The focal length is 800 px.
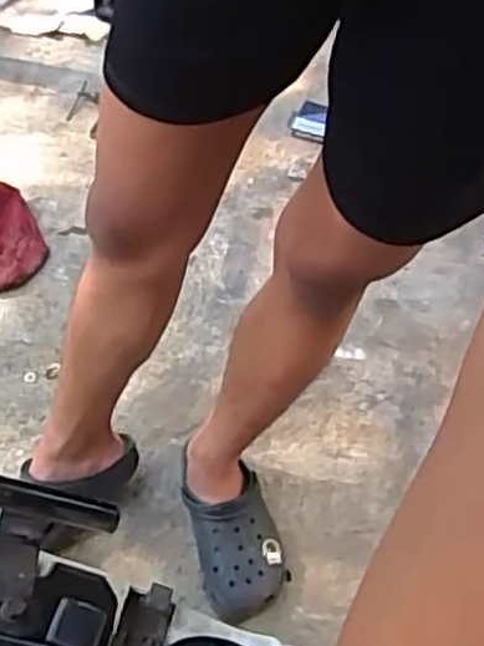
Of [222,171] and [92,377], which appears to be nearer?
[222,171]

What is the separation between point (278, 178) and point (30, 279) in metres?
0.53

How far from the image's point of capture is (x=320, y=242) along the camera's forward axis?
708 mm

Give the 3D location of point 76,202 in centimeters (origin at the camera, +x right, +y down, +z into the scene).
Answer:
(-33.1, -23.9, 157.5)

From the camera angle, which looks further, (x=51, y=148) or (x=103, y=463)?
(x=51, y=148)

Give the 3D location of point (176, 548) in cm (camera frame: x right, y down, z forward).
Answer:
(-9.6, 32.3, 112.8)

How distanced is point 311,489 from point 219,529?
173mm

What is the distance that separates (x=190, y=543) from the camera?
1.13m

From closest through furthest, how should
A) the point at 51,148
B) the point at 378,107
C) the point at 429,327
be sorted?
1. the point at 378,107
2. the point at 429,327
3. the point at 51,148

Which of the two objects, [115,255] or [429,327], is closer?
[115,255]

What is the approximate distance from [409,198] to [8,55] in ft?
5.13

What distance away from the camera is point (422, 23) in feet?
1.76

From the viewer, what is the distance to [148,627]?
1.430 feet

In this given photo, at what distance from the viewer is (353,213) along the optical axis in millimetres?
648

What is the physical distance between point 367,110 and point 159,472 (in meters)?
0.74

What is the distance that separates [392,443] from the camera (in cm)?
124.8

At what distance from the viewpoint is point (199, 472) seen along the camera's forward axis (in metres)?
1.09

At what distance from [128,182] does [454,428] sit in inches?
21.00

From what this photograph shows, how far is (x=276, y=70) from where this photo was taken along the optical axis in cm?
63.9

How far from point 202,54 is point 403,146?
0.544 ft

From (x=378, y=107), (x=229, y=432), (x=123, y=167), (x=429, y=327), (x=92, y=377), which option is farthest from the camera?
(x=429, y=327)

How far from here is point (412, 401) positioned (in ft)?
4.27

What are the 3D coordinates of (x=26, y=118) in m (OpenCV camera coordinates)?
(-0.481, -0.452, 1.757)
